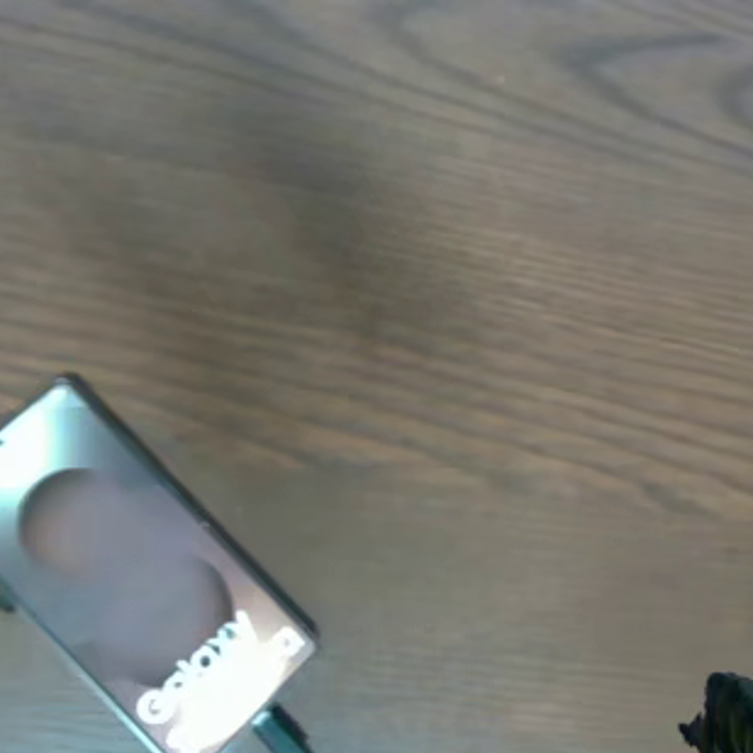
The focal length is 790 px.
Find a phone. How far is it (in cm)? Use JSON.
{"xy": [183, 634], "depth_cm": 33.4}
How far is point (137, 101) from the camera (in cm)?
39.4
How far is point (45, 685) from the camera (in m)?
0.33
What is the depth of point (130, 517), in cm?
34.1
